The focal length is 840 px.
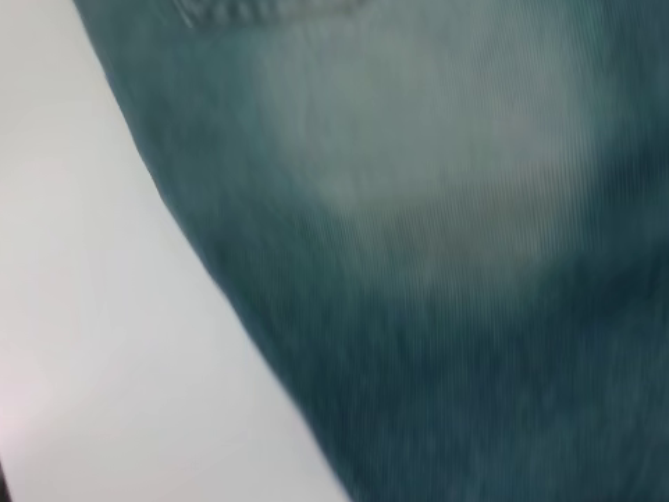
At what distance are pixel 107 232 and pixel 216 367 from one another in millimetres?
71

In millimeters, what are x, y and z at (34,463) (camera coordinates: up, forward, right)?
(-69, 278, -97)

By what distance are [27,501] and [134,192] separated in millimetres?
107

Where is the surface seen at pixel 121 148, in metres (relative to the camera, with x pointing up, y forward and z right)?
(0.038, 0.310, -0.078)

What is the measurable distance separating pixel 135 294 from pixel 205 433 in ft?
0.19

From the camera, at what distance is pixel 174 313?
27.6 centimetres

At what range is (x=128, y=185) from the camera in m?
0.30

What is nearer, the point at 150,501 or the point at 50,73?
the point at 150,501

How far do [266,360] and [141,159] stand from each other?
96 mm

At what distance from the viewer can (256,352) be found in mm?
260

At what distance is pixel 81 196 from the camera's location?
1.018ft

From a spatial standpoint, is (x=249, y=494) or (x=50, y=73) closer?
(x=249, y=494)

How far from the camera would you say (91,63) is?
33.4 cm

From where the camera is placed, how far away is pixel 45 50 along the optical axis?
0.35 meters

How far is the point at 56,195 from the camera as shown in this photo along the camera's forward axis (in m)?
0.32

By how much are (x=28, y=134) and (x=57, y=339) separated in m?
0.09

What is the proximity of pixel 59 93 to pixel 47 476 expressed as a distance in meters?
0.15

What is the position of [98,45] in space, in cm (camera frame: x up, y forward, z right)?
(8.2, 33.6, -9.4)

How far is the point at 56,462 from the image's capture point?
275 mm

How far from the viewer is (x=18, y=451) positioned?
0.926 feet
